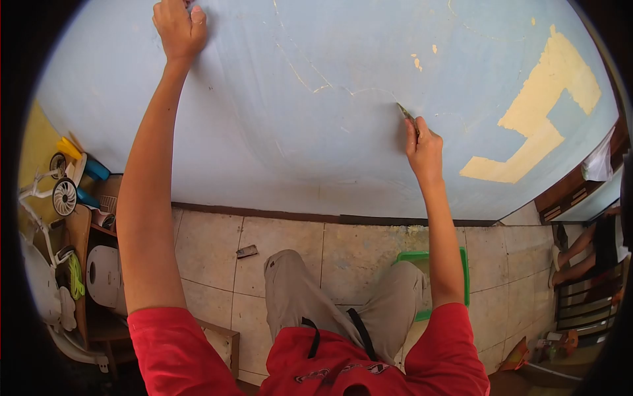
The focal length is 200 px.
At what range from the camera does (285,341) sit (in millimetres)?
455

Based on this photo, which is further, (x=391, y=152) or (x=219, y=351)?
(x=219, y=351)

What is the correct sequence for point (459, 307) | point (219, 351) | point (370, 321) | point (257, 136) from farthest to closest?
point (219, 351), point (370, 321), point (257, 136), point (459, 307)

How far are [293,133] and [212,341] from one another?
0.967 metres

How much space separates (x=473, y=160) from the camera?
452 mm

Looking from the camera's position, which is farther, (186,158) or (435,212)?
(186,158)

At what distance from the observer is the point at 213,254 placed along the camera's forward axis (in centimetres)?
85.9

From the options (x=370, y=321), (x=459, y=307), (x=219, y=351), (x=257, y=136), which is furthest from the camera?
(x=219, y=351)

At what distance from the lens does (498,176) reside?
49.8 cm

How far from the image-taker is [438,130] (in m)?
0.370

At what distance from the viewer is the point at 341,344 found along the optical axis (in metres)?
0.447

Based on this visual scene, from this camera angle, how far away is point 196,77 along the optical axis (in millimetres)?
276

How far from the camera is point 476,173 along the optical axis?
503mm

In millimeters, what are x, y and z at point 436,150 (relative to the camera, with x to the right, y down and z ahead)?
(194, -86, 316)

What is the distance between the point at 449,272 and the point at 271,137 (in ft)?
1.569

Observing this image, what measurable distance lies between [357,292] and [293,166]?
623 mm

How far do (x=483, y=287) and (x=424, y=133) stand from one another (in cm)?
112.6

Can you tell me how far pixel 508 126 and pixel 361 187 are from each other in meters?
0.479

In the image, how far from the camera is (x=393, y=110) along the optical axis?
0.347 meters

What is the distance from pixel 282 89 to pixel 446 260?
440 millimetres

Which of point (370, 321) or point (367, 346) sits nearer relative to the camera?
point (367, 346)

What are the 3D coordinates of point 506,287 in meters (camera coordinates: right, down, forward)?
(1.165, 0.571, 0.829)

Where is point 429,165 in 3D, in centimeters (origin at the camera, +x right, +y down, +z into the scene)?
(18.4, -6.2, 33.0)
